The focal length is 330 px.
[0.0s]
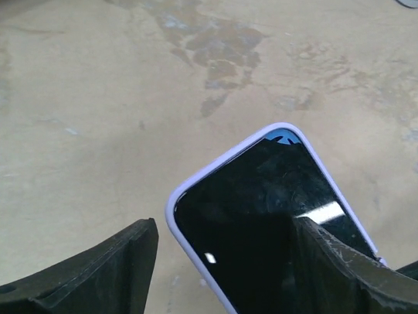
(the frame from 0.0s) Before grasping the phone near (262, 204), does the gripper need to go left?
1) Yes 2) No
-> 2) No
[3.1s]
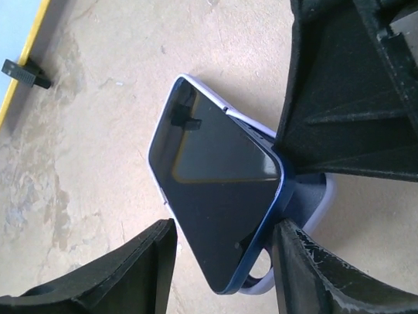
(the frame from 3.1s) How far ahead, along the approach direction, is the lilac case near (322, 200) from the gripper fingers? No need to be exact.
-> 7 millimetres
